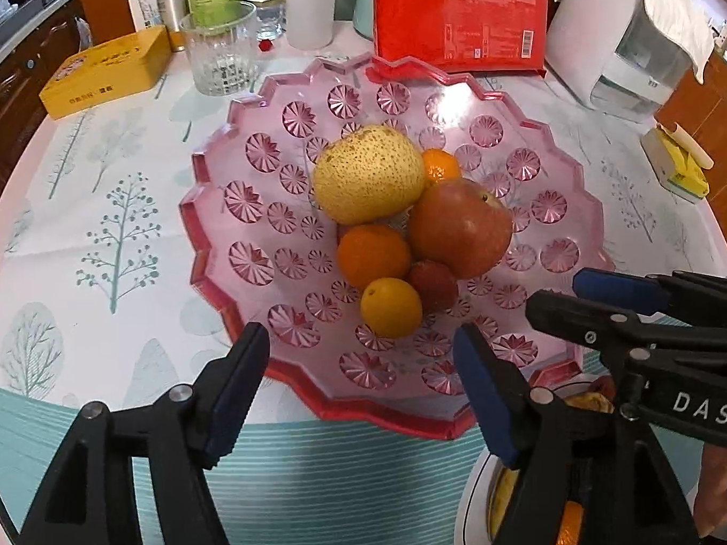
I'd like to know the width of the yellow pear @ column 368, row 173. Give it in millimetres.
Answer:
The physical width of the yellow pear @ column 368, row 173 comes out to 72 mm.
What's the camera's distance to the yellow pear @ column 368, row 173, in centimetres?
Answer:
Looking through the camera, the yellow pear @ column 368, row 173 is about 18.9 cm away.
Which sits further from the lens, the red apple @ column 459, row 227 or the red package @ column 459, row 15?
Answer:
Given the red package @ column 459, row 15 and the red apple @ column 459, row 227, the farther one from the lens is the red package.
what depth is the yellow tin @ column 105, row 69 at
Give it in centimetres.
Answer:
Along the camera's viewing axis, the yellow tin @ column 105, row 69 is 26.5 cm out.
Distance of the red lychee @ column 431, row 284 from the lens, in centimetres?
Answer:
Looking through the camera, the red lychee @ column 431, row 284 is about 18.7 cm away.
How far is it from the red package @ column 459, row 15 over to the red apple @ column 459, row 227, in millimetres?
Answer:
The distance from the red package @ column 459, row 15 to the red apple @ column 459, row 227 is 266 mm.
